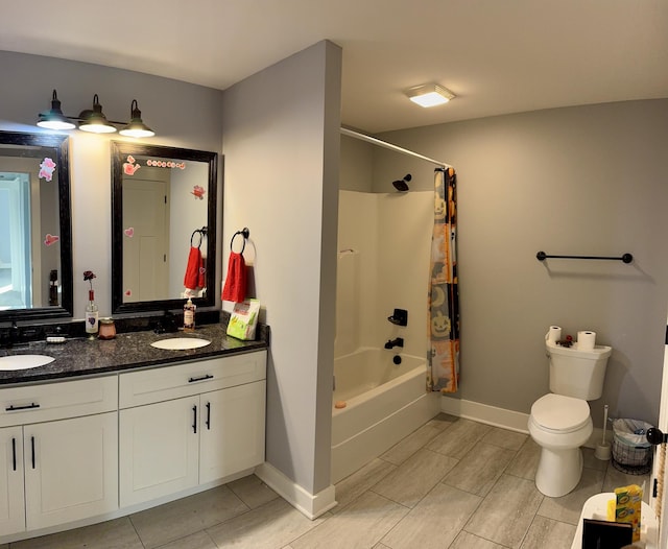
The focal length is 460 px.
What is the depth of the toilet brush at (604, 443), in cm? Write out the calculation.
Edges: (604, 404), (604, 460)
True span parallel to the image plane ≈ 37.4 cm
Span in the image = 460 - 404 = 56 px
Distance from the camera = focal length · true span / span in the image = 460 · 37.4 / 56 = 307.2 cm
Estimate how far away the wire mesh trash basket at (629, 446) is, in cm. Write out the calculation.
Edges: (632, 418), (632, 473)
True span parallel to the image plane ≈ 34.5 cm
Span in the image = 473 - 418 = 55 px
Distance from the camera = focal length · true span / span in the image = 460 · 34.5 / 55 = 288.5 cm
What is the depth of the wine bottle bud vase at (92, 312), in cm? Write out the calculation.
Edges: (92, 289), (91, 336)
True span parallel to the image plane ≈ 27.0 cm
Span in the image = √((92 - 91)² + (336 - 289)²) = 47 px
Distance from the camera = focal length · true span / span in the image = 460 · 27.0 / 47 = 264.3 cm
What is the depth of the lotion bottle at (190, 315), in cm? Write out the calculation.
Edges: (190, 297), (188, 330)
True span parallel to the image plane ≈ 20.9 cm
Span in the image = √((190 - 188)² + (330 - 297)²) = 33 px
Distance from the camera = focal length · true span / span in the image = 460 · 20.9 / 33 = 291.3 cm
